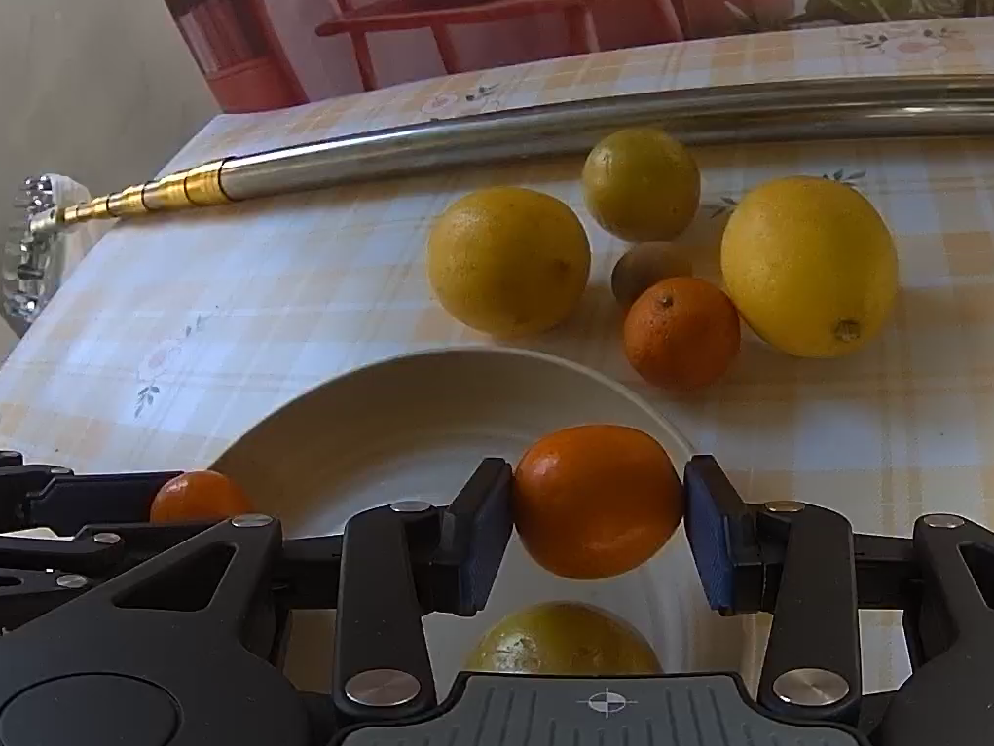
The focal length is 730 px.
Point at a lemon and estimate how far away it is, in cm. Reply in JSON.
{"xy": [807, 258], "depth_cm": 20.4}
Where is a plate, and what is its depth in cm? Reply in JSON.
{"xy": [396, 429], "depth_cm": 24.1}
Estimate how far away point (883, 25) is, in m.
0.405
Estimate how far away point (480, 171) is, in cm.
37.4
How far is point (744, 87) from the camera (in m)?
0.318
